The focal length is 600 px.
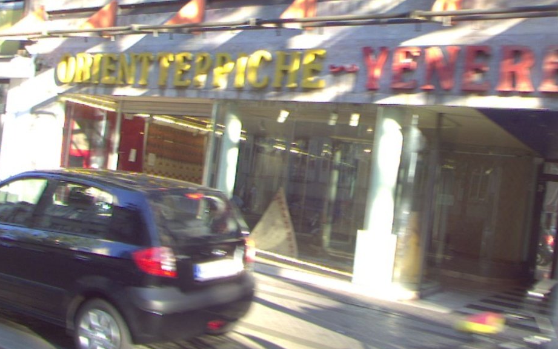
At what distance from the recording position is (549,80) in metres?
7.47

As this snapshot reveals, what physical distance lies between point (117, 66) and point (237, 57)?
294cm

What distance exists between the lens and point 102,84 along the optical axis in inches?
479

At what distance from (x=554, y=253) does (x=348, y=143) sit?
18.4ft

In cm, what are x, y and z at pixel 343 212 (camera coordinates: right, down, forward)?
(166, 93, 1526)

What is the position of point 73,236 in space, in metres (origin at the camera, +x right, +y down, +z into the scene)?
(-1.68, 0.49, 4.92)

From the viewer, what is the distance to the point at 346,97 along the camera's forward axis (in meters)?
9.09

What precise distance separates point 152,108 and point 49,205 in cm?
732

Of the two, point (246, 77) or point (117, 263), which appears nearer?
point (117, 263)

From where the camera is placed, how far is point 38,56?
44.0 feet

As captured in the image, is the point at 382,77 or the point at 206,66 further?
the point at 206,66

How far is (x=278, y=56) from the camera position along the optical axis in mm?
9790

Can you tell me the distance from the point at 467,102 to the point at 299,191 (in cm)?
1439

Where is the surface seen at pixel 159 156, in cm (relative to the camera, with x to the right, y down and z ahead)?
(-313, -45, 1577)

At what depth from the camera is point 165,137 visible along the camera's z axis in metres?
15.9

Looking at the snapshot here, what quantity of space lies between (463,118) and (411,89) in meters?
1.13

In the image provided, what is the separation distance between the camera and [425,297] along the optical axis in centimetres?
903

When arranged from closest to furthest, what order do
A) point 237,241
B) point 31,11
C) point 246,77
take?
point 237,241 < point 246,77 < point 31,11

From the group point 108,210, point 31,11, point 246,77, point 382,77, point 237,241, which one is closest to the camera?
point 108,210

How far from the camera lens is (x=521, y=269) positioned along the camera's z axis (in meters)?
12.9

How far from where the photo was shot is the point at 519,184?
13.2 metres

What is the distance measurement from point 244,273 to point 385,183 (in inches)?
162

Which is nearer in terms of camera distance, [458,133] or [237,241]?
[237,241]
